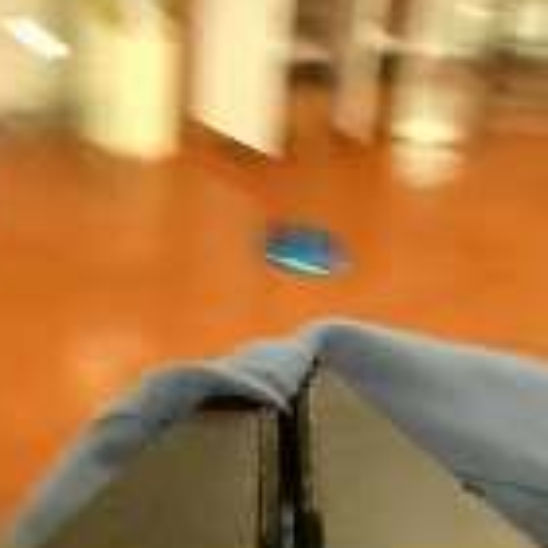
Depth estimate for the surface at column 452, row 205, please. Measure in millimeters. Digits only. 1520
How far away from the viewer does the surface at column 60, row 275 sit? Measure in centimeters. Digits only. 124.8
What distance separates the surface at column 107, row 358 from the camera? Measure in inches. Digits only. 43.8
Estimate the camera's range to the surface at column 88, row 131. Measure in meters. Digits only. 1.587
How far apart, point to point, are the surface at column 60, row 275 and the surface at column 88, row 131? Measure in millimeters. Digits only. 419
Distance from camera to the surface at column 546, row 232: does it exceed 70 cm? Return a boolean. true
